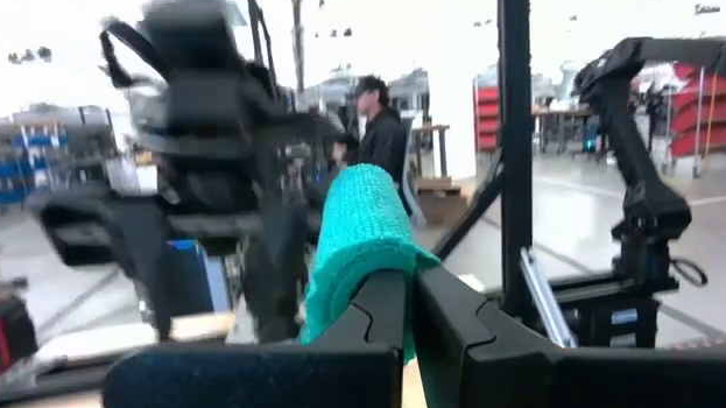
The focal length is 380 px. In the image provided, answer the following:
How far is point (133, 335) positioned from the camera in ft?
2.009

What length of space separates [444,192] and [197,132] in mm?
3613

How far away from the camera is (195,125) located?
8.22 inches

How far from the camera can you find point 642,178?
59.5 centimetres

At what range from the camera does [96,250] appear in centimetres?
23.3

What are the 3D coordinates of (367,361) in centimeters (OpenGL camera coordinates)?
(0.0, -1.4, -3.4)

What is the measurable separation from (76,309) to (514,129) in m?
3.066

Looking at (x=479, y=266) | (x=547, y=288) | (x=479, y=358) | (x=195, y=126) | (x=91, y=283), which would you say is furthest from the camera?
(x=91, y=283)

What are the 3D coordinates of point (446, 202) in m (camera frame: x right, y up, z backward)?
(0.815, 0.016, -3.655)

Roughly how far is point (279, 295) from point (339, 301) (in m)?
0.122

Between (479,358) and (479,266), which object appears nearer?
(479,358)

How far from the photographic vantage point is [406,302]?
0.257ft

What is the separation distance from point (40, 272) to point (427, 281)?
4.325 metres

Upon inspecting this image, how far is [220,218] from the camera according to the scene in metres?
0.237

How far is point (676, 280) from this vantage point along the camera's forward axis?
60.2 centimetres

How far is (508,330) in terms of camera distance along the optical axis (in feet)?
0.202

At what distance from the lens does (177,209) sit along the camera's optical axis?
0.231 meters

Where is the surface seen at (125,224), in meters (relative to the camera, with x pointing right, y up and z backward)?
(-0.128, -0.011, -0.203)

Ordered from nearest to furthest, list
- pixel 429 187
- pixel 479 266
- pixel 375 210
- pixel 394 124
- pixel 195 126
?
pixel 375 210
pixel 195 126
pixel 394 124
pixel 479 266
pixel 429 187

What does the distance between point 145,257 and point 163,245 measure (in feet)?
0.035

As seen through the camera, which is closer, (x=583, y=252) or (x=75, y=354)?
(x=75, y=354)

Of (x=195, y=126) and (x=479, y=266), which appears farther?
(x=479, y=266)

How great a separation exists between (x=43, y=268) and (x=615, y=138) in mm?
4355
